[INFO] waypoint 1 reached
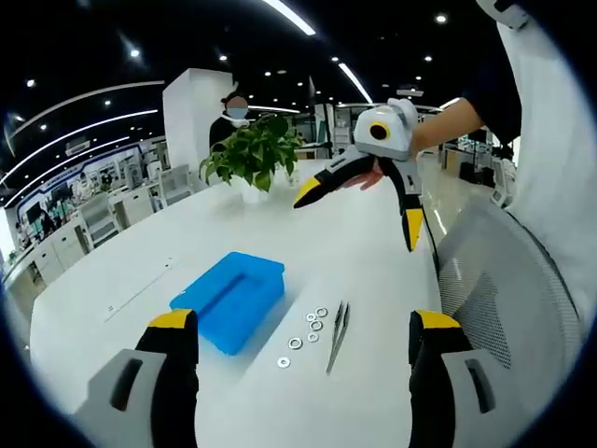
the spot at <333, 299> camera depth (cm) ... 30
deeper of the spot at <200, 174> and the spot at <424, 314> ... spot at <200, 174>
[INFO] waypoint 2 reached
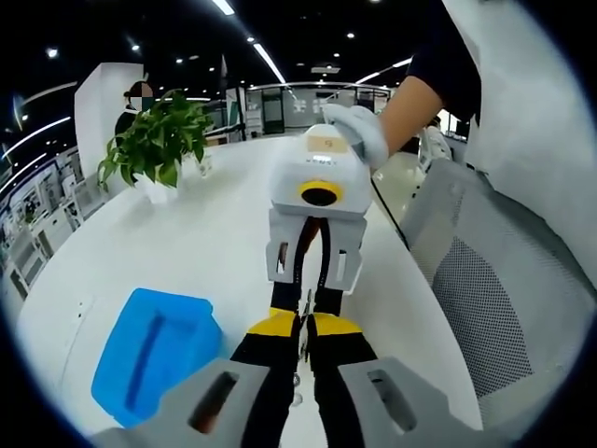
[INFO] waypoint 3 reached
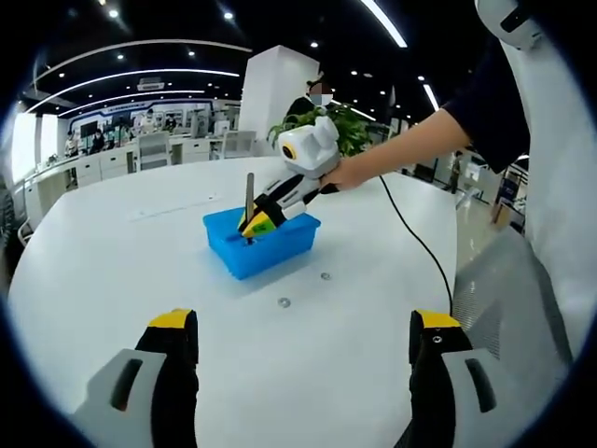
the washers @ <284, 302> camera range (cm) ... 24
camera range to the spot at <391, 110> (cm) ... 166
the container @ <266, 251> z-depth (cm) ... 27
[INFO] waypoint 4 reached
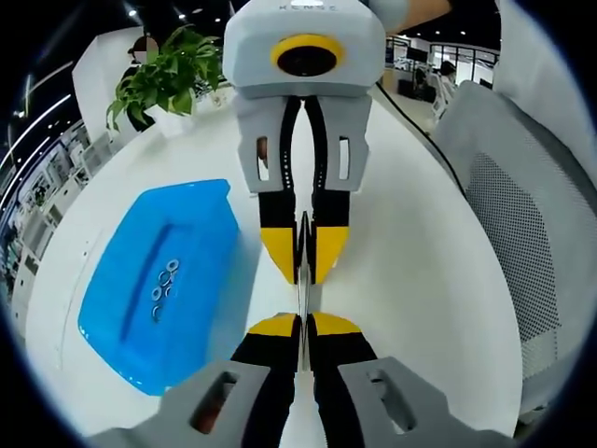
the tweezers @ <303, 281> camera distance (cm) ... 14
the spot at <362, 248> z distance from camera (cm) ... 16
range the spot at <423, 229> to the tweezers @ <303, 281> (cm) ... 13
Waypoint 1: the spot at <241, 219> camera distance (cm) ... 63
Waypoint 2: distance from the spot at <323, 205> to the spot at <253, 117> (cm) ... 614
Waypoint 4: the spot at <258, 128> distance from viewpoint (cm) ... 10
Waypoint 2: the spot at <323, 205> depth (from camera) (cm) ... 13
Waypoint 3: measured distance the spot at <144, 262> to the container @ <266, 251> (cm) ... 21
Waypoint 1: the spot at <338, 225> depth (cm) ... 54
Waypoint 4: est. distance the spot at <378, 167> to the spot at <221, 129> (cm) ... 38
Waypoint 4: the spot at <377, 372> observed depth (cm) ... 5
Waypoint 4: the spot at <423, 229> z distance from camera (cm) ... 17
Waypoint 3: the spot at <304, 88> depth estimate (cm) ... 308
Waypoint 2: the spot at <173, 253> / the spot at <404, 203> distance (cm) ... 261
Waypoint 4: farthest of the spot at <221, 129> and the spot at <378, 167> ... spot at <221, 129>
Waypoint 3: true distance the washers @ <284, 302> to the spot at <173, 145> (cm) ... 271
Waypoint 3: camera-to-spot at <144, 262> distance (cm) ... 24
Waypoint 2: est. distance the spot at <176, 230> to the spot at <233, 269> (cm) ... 21
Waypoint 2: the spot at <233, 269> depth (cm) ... 28
